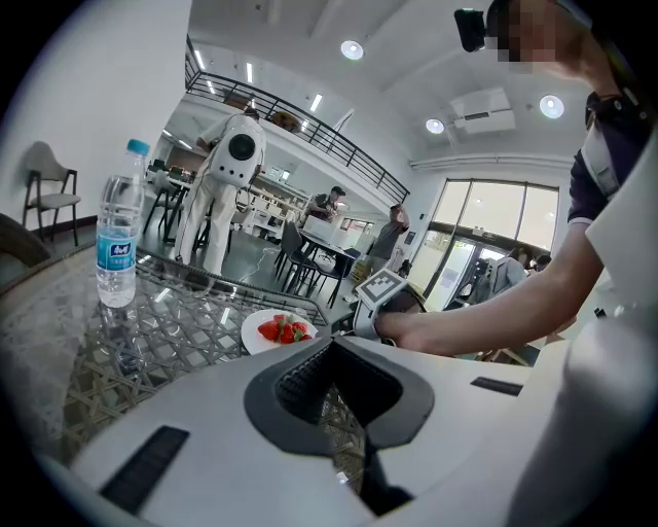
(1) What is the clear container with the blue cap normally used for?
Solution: Holding drinking water
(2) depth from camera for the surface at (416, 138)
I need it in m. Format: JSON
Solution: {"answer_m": 3.87}
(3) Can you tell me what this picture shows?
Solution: A fisheye view over a patterned tabletop with a water bottle and a plate of red fruit, with a person reaching in from the right and a white robot, chairs and other people in a large room behind.
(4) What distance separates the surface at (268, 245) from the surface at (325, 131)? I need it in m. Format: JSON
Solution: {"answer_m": 3.38}
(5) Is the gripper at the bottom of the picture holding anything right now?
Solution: No, the gripper doesn't appear to be holding anything.
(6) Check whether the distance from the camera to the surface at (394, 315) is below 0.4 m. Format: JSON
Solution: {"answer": true}
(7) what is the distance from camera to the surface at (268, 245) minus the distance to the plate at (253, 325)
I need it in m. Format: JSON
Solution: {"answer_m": 3.13}
